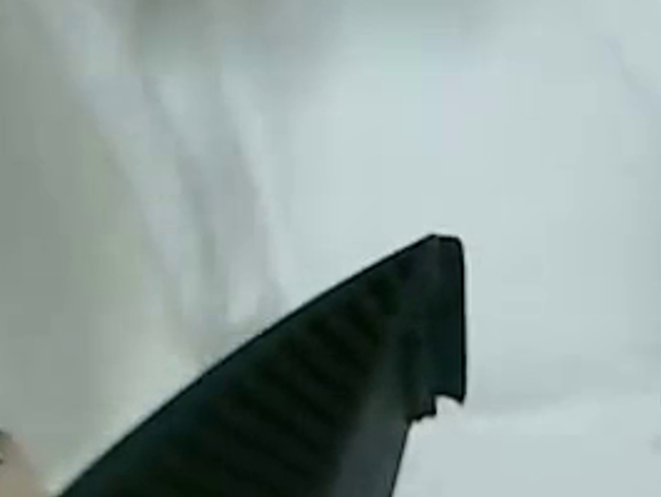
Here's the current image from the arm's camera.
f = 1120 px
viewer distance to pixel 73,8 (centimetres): 17.4
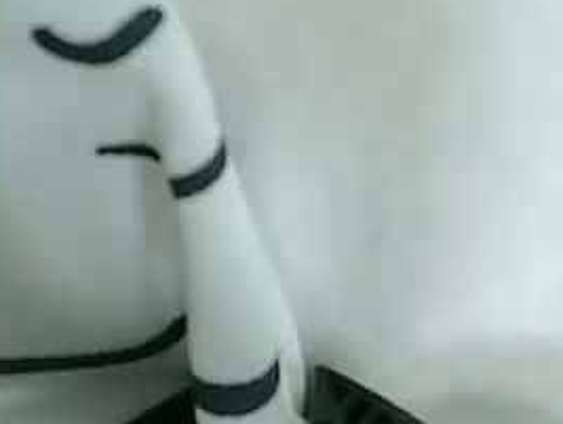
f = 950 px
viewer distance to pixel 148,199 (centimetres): 10.6
